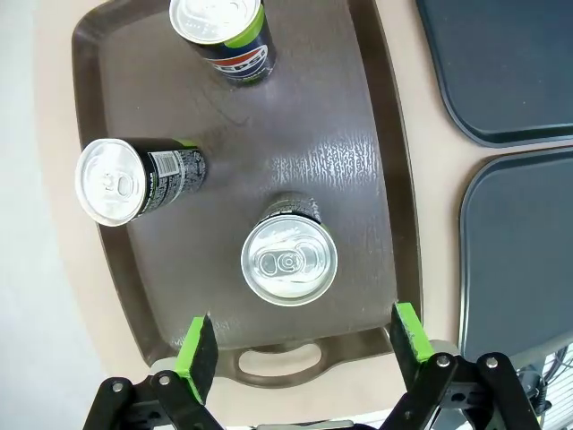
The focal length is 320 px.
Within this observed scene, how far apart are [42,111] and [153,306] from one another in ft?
0.831

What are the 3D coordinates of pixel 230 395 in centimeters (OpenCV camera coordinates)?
(-6.5, 20.5, 33.7)

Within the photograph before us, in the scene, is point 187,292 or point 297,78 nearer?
point 297,78

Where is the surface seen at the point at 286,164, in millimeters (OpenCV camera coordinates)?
(0, -48, 277)

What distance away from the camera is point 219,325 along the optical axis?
1.031 ft

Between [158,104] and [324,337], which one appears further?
[324,337]

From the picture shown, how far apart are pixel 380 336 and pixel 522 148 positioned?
243 millimetres

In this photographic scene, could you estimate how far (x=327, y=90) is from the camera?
0.262 meters

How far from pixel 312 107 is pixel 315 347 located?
229mm

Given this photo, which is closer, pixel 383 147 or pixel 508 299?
pixel 383 147

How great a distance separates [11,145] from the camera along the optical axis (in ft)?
0.932

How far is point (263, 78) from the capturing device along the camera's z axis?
0.839 feet

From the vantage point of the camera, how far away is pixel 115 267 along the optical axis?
285 millimetres

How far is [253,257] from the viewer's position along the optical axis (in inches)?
6.60

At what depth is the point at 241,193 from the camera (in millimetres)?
284

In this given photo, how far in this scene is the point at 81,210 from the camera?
295 mm

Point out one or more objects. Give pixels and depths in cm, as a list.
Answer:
- black Pepsi can (223, 39): 15.0 cm

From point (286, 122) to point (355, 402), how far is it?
31.7 centimetres
